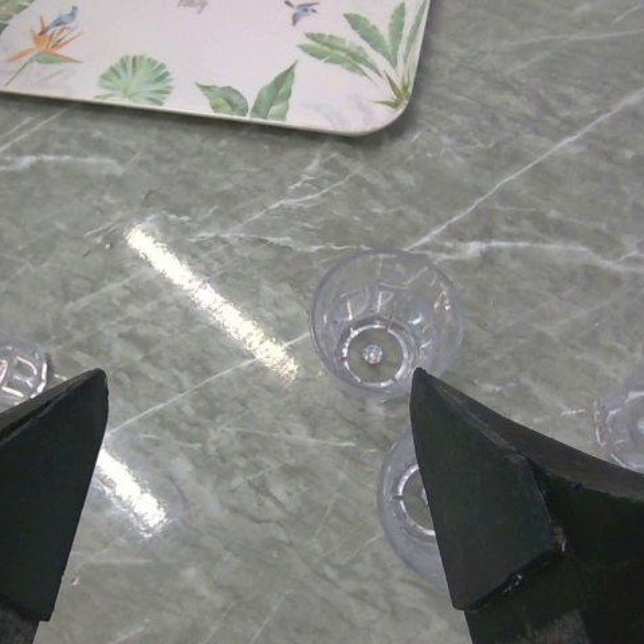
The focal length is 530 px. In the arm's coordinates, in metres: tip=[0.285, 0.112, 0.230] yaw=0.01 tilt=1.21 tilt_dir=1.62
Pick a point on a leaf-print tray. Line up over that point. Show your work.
Leaf-print tray: at (325, 66)
Going straight down, the gripper lands at: (307, 454)
Gap right in the picture ≈ 0.023 m
Gap up in the picture ≈ 0.319 m
Picture right, in the arm's axes = (cos(yaw), sin(yaw)) = (cos(0.01), sin(0.01)) = (1.000, 0.010)
Picture up, in the arm's axes = (-sin(yaw), cos(yaw)) = (-0.010, 1.000)
Move = gap right × picture right + gap up × picture up = 0.023 × (1.000, 0.010) + 0.319 × (-0.010, 1.000) = (0.020, 0.319) m
New position = tip + move = (0.285, 0.112) + (0.020, 0.319) = (0.305, 0.431) m
Distance to move = √(0.020² + 0.319²) = 0.320 m
Lined up before the move (within 0.02 m)? 0.320 ≥ 0.02, so no
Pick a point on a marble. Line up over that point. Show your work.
Marble: at (154, 247)
Going straight down, the gripper lands at: (307, 454)
Gap right in the picture ≈ -0.117 m
Gap up in the picture ≈ 0.160 m
Picture right, in the arm's axes = (cos(yaw), sin(yaw)) = (cos(0.01), sin(0.01)) = (1.000, 0.010)
Picture up, in the arm's axes = (-sin(yaw), cos(yaw)) = (-0.010, 1.000)
Move = gap right × picture right + gap up × picture up = -0.117 × (1.000, 0.010) + 0.160 × (-0.010, 1.000) = (-0.119, 0.159) m
New position = tip + move = (0.285, 0.112) + (-0.119, 0.159) = (0.166, 0.271) m
Distance to move = √((-0.119)² + 0.159²) = 0.199 m
Lined up before the move (within 0.02 m)? 0.199 ≥ 0.02, so no
